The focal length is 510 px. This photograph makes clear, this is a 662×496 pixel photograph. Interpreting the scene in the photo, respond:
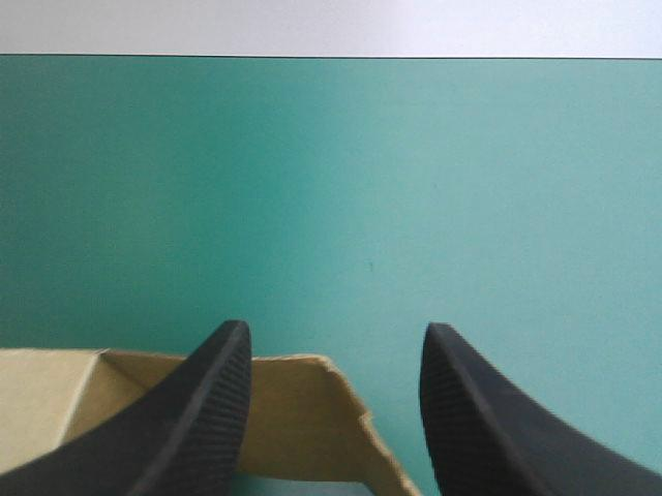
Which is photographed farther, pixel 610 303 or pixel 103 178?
pixel 103 178

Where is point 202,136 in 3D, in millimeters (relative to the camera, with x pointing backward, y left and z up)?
(-502, 125, 86)

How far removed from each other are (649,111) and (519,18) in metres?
0.149

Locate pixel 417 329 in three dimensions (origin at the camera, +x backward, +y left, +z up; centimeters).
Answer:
(-39.2, -6.7, -8.1)

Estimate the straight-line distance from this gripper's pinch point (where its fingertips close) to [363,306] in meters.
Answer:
0.286

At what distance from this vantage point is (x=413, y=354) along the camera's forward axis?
384 millimetres

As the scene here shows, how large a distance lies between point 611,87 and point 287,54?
0.305 metres

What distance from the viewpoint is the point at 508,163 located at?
0.438m

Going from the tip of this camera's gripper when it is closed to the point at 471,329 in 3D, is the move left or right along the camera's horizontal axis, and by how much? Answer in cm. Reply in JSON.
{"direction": "right", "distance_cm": 10.5}

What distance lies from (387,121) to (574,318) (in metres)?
0.230

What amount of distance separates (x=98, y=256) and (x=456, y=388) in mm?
435

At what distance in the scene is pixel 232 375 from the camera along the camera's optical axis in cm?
10.2

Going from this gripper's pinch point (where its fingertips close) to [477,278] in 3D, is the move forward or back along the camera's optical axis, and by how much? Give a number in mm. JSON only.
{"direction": "forward", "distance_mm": 279}

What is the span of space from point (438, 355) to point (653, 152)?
0.409m

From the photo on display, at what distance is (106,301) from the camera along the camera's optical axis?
0.443 m

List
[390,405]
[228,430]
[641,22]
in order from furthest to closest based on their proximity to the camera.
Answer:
[641,22]
[390,405]
[228,430]

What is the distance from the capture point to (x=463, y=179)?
43.9 centimetres

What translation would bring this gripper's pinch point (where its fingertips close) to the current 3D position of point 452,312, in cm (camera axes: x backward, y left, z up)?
(-27.0, -9.3, -3.6)

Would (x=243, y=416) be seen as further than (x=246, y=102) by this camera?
No

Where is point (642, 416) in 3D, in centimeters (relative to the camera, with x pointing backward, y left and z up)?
(-34.5, -20.9, -12.9)

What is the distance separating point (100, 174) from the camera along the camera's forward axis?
19.44 inches

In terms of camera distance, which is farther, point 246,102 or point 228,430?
point 246,102

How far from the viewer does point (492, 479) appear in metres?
0.075

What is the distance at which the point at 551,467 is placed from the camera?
66 mm

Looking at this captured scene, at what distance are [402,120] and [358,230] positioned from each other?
0.118 meters

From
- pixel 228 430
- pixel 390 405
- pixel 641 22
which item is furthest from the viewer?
pixel 641 22

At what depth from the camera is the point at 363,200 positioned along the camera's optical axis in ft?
1.461
